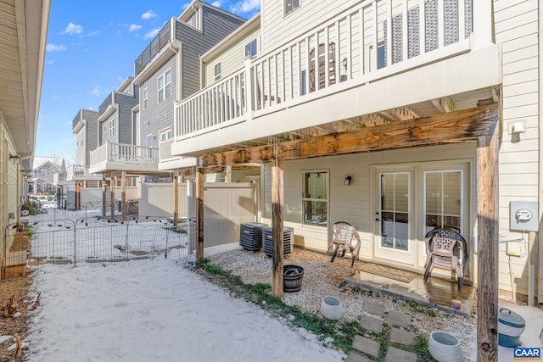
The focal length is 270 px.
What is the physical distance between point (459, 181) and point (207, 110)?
16.0 feet

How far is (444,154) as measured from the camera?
4777 millimetres

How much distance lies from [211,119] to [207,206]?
2422 millimetres

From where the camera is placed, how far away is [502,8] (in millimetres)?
4020

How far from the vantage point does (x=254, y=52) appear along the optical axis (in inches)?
388

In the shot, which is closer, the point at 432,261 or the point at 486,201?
the point at 486,201

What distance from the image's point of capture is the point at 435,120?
2.80 metres

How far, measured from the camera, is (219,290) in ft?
15.0

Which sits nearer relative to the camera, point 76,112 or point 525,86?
point 525,86

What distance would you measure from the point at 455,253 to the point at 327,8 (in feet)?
19.1

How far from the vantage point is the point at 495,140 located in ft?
7.73

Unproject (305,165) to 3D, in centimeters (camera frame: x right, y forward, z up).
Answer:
(90, 714, 40)

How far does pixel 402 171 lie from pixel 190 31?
455 inches

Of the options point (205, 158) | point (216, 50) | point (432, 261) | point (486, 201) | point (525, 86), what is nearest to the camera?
point (486, 201)

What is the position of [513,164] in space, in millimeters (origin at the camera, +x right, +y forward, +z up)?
(3498, 3922, 245)

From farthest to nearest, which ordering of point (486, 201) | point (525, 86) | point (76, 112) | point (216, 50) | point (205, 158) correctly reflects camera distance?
point (76, 112) → point (216, 50) → point (205, 158) → point (525, 86) → point (486, 201)

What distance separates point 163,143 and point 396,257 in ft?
30.9

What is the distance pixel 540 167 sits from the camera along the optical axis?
369 cm

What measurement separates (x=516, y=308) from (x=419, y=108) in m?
3.29

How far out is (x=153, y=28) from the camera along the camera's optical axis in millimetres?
16391

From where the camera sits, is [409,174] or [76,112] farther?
[76,112]

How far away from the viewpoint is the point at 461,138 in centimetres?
262

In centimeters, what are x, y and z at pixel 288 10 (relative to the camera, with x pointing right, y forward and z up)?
(44, 726, 456)
